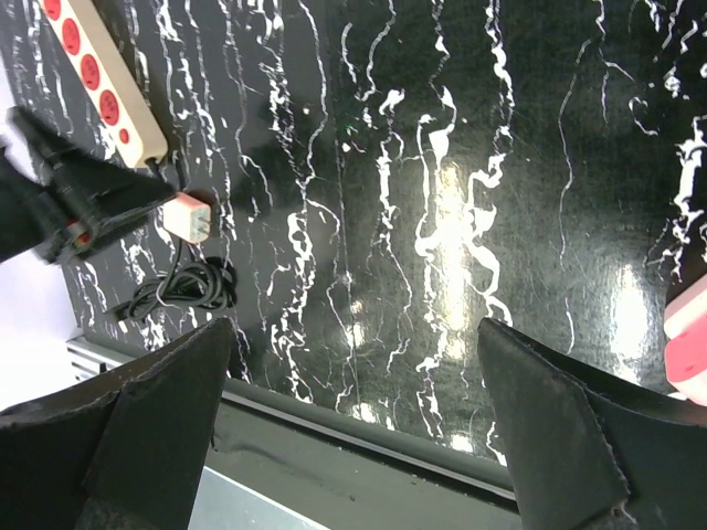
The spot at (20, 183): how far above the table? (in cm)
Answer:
16.9
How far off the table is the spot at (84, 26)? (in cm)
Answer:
2.6
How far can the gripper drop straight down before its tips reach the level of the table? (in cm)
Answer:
18.4
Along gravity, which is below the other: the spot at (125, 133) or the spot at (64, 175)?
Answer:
spot at (125, 133)
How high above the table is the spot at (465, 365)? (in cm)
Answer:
0.0
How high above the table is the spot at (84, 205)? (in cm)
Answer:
14.7
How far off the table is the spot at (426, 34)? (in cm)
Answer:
0.0
